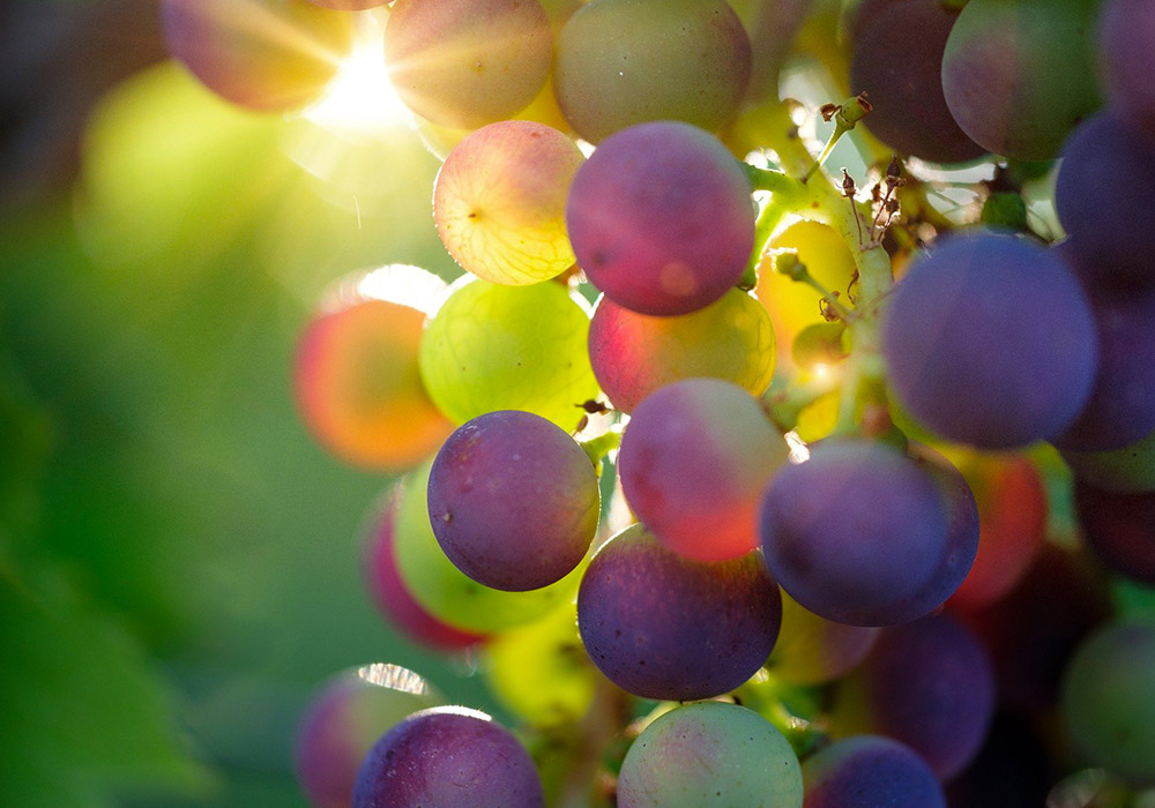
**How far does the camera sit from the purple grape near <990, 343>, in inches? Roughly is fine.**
about 4 in

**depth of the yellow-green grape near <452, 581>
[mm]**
about 134 mm

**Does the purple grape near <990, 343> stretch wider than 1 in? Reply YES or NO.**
NO

